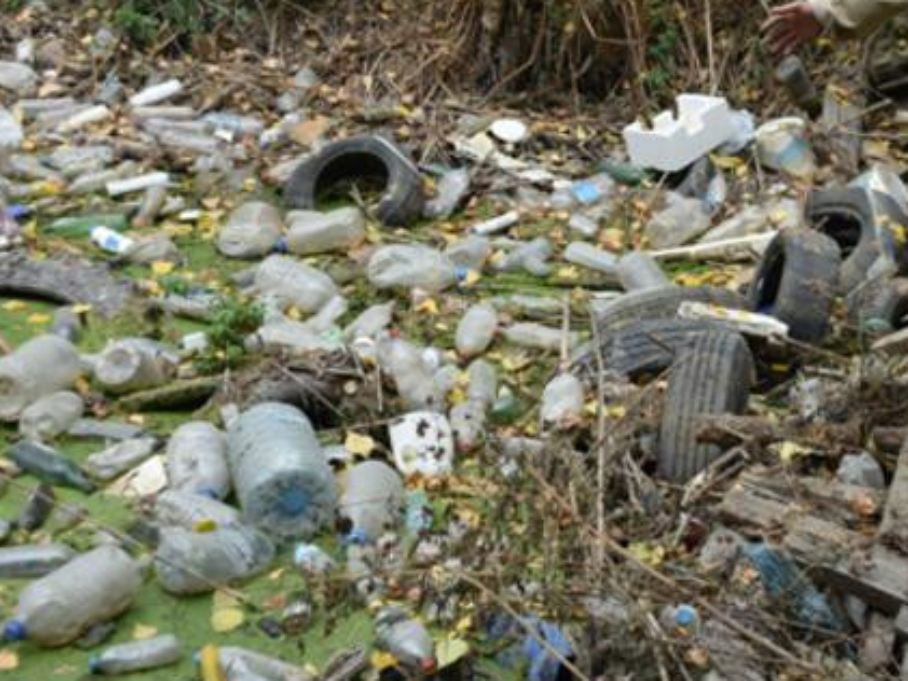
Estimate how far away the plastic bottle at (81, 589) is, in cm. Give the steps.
Edges: (10, 639), (139, 560)
Actual span ≈ 38.6 cm
Span in the image = √((139 − 10)² + (639 − 560)²) = 151 px
Focal length ≈ 1330 px
Distance from the camera = focal length × actual span ÷ span in the image = 1330 × 38.6 ÷ 151 = 340.0 cm
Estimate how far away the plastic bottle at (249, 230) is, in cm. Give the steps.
Edges: (218, 231), (284, 231)
Actual span ≈ 29.5 cm
Span in the image = 284 − 218 = 66 px
Distance from the camera = focal length × actual span ÷ span in the image = 1330 × 29.5 ÷ 66 = 594.5 cm
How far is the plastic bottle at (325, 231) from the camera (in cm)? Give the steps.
Edges: (284, 235), (366, 229)
Actual span ≈ 36.9 cm
Span in the image = √((366 − 284)² + (235 − 229)²) = 82 px
Distance from the camera = focal length × actual span ÷ span in the image = 1330 × 36.9 ÷ 82 = 598.5 cm
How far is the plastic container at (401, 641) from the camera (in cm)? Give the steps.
Edges: (375, 616), (436, 662)
Actual span ≈ 19.1 cm
Span in the image = √((436 − 375)² + (662 − 616)²) = 76 px
Distance from the camera = focal length × actual span ÷ span in the image = 1330 × 19.1 ÷ 76 = 334.3 cm
